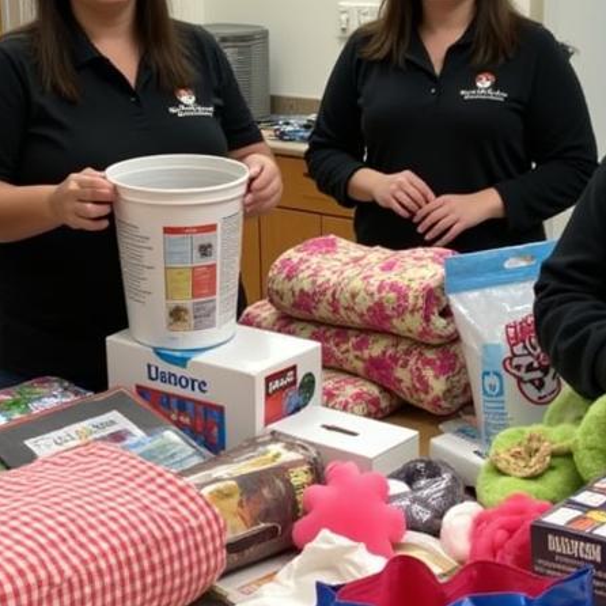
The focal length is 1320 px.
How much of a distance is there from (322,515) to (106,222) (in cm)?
61

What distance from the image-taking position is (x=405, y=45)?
8.10 feet

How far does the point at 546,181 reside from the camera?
7.76 feet

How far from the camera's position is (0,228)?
1954mm

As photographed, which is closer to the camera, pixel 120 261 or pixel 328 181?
pixel 120 261

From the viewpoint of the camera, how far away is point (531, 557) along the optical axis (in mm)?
1184

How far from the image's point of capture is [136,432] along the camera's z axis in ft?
5.45

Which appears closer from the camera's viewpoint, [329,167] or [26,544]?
[26,544]

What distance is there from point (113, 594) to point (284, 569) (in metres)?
0.21

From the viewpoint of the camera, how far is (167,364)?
1774 millimetres

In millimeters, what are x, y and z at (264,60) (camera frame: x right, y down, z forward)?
(-147, -918, 4968)

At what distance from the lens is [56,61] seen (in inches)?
78.8

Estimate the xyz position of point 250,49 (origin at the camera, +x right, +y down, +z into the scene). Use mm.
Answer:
(-195, -943, 4880)

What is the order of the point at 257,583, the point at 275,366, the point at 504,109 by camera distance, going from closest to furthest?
the point at 257,583 < the point at 275,366 < the point at 504,109

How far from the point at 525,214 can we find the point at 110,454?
3.79 ft

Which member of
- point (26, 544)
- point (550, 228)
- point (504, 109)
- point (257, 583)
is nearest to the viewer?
point (26, 544)

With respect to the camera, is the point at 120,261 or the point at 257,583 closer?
the point at 257,583

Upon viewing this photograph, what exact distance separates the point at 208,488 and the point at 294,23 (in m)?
3.73

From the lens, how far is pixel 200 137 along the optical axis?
6.86 ft

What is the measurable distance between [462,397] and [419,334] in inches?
4.7

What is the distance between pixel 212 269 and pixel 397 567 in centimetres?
75

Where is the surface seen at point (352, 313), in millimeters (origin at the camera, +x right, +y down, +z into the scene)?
(72, 15, 1931)

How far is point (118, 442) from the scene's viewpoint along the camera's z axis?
5.33 ft
